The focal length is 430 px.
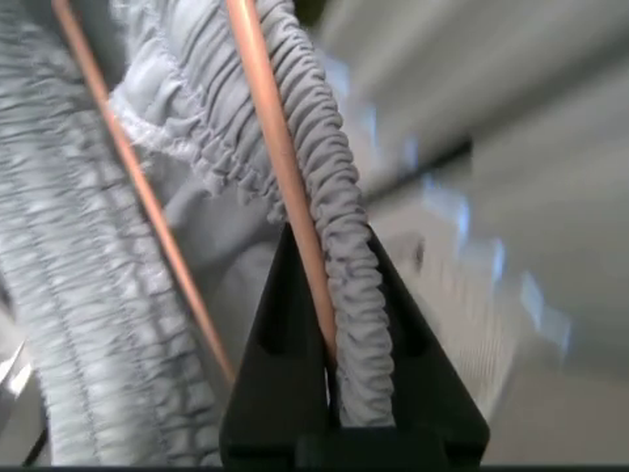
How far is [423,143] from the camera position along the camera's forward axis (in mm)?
1356

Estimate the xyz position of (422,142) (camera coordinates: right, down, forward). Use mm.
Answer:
(337, -295, 1351)

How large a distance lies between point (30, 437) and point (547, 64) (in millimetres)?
1258

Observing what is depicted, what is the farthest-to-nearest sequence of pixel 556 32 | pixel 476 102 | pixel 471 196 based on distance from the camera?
1. pixel 471 196
2. pixel 476 102
3. pixel 556 32

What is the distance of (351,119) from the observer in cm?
141.3

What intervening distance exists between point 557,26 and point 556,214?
547 mm

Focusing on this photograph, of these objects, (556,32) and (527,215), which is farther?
(527,215)

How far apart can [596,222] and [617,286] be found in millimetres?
271

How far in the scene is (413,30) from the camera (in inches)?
41.65

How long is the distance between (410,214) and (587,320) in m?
0.74

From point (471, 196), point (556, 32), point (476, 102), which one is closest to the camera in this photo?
point (556, 32)

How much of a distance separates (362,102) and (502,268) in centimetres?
78.3

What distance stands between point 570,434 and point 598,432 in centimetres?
7.2

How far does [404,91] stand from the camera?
1.22 meters

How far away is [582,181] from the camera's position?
3.714 ft

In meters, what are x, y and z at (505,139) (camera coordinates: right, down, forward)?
(0.516, -0.262, 1.175)

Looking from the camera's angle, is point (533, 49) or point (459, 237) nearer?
point (533, 49)

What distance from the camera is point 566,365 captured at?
141.8 cm

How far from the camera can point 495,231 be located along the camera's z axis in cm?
145.2

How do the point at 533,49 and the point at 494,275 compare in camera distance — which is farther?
the point at 494,275

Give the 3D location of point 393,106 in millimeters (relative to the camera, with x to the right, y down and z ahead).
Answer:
(236, -389, 1288)

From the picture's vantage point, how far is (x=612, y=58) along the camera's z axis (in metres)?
0.90

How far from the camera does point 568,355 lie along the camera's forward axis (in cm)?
145.2
